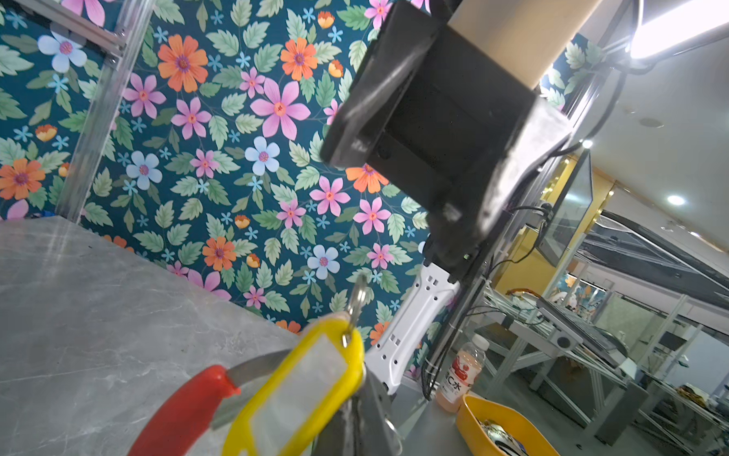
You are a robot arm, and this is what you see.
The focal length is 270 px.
Which has more distance from the camera: point (x=422, y=450) or point (x=574, y=70)?
a) point (x=574, y=70)
b) point (x=422, y=450)
a) point (x=574, y=70)
How far away does point (x=60, y=415) sit from the point where this was shot?
a) 5.7in
b) 12.2in
b) 12.2in
Next, the distance between point (x=189, y=243) and point (x=574, y=70).
a) 70.3in
b) 119.9in
c) 41.2in
c) 41.2in
For this image, determine the depth of point (x=132, y=226).
a) 19.1in
b) 54.1in
c) 27.0in
d) 38.3in
c) 27.0in
Which one is less deep in the scene, point (x=130, y=152) or point (x=503, y=204)?
a) point (x=130, y=152)
b) point (x=503, y=204)
b) point (x=503, y=204)
